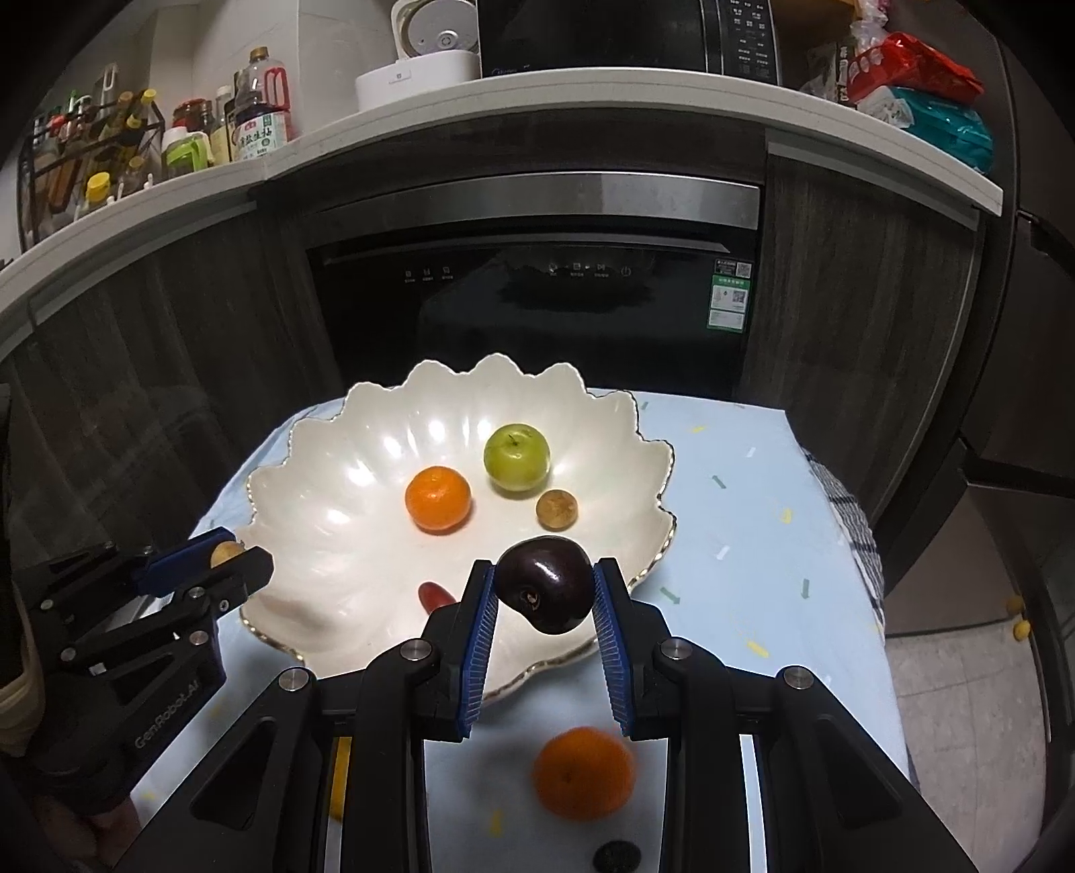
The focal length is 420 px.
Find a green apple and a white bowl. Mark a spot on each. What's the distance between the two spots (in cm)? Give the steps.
Green apple: pixel (517, 450), depth ≈ 28.2 cm
White bowl: pixel (353, 559), depth ≈ 26.4 cm
Offset in the image plane ≈ 13.9 cm
Depth offset = 28.2 - 26.4 = 1.8 cm
Total distance = √(offset in the image plane² + depth offset²) = √(13.9² + 1.8²) = 14.0 cm
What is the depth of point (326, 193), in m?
0.402
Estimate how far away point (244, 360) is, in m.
0.448
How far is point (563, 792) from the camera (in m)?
0.133
